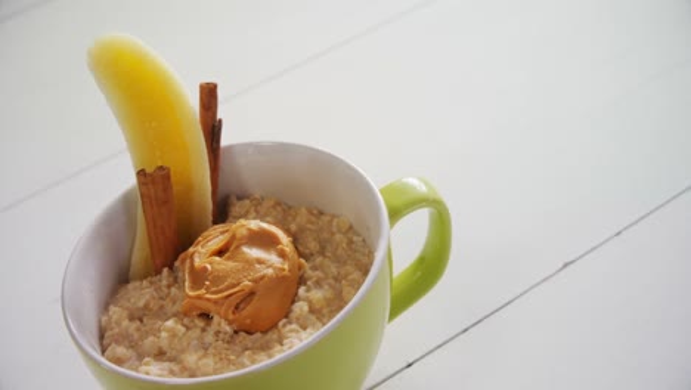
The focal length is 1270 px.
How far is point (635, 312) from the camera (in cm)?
49.5
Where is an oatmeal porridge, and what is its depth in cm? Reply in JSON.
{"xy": [213, 339], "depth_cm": 42.0}
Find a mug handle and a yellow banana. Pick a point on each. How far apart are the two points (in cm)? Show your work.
Mug handle: at (431, 248), depth ≈ 46.7 cm
Yellow banana: at (154, 132), depth ≈ 44.4 cm
Difference in the image plane ≈ 10.7 cm
Depth difference = 46.7 - 44.4 = 2.3 cm
Straight-line distance = sqrt(difference in the image plane^2 + depth difference^2) = sqrt(10.7^2 + 2.3^2) = 10.9 cm
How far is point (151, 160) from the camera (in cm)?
44.8
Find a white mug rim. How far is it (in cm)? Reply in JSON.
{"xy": [276, 359], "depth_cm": 39.2}
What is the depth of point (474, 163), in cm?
58.1
